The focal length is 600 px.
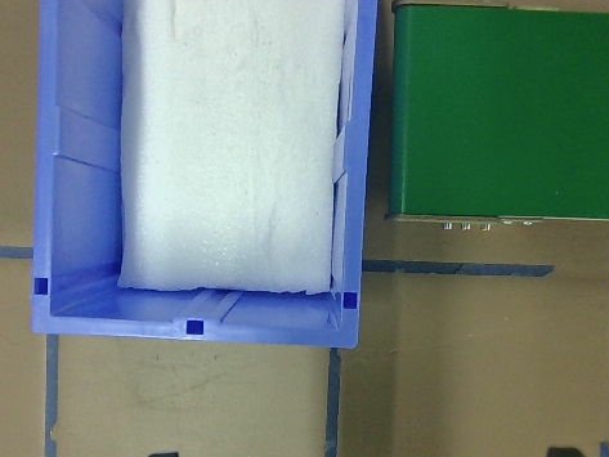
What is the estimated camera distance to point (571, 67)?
1.482ft

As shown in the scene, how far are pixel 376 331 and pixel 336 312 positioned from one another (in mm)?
129

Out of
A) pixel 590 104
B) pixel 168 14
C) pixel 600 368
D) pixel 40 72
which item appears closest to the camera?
pixel 40 72

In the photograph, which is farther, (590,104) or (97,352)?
(97,352)

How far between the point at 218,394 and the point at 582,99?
38.2 centimetres

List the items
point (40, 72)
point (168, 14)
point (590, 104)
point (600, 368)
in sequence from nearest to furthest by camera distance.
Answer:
1. point (40, 72)
2. point (590, 104)
3. point (168, 14)
4. point (600, 368)

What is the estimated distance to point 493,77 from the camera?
451 millimetres

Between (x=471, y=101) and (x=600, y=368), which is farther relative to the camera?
(x=600, y=368)

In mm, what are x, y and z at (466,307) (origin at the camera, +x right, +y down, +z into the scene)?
(141, 68, 514)

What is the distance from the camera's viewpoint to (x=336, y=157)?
46.4 cm

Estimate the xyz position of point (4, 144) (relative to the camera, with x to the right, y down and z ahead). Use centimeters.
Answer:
(-25.7, -7.2, 52.2)

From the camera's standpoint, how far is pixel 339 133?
0.479m

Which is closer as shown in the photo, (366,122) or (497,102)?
(366,122)

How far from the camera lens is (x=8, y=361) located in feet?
1.711

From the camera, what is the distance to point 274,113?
0.483 m

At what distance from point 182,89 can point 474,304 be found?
0.303m

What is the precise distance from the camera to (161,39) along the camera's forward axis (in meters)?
0.481

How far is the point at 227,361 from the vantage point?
0.519 metres

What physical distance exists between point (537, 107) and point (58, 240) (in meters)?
0.354

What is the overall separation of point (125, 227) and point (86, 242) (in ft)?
0.163

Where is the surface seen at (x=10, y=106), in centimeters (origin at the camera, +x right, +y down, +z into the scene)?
(-25.0, -10.4, 52.0)

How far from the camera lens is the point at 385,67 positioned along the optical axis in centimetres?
50.4

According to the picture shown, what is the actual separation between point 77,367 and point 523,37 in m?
0.453
